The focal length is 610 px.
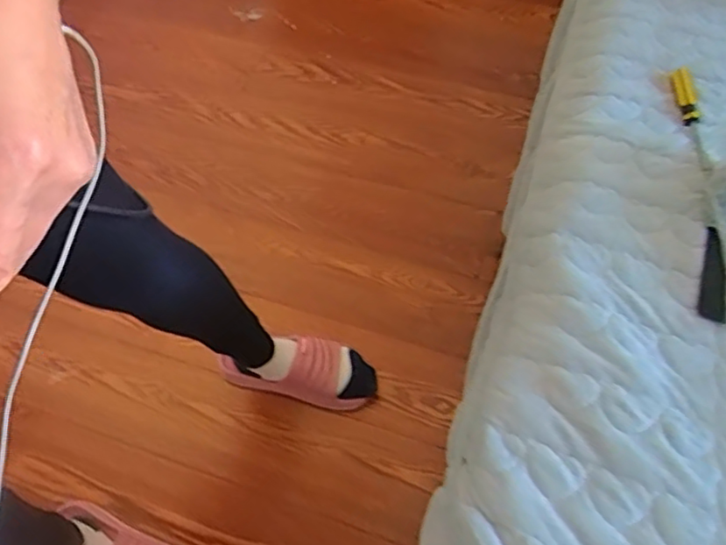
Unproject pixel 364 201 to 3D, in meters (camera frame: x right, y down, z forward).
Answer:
(0.003, -0.134, 1.154)

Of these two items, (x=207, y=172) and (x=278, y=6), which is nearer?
(x=207, y=172)

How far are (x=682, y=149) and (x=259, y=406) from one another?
2.226 feet

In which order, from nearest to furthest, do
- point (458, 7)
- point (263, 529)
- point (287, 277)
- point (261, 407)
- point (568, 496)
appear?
point (568, 496), point (263, 529), point (261, 407), point (287, 277), point (458, 7)

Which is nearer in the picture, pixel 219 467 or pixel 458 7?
pixel 219 467

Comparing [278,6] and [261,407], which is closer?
[261,407]

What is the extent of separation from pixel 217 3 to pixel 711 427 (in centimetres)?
134.3

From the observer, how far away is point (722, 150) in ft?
1.953

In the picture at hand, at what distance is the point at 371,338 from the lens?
39.07 inches

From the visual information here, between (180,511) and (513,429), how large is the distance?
0.609 m

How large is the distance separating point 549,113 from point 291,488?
61.8cm

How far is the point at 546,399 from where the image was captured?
466 mm

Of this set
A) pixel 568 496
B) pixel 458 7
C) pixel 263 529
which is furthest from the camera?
pixel 458 7

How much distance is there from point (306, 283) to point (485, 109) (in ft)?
1.712

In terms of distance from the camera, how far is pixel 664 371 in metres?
0.472

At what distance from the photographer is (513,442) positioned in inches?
17.63

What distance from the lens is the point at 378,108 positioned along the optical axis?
126.8 cm

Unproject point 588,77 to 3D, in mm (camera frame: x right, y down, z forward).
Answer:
(247, -214, 671)

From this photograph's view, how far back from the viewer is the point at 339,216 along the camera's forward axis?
1139mm

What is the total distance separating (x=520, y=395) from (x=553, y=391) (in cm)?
2.5

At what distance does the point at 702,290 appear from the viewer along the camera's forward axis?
519 mm

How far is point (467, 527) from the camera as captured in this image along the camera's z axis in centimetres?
41.9

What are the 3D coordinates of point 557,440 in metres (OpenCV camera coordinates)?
(0.141, 0.122, 0.445)
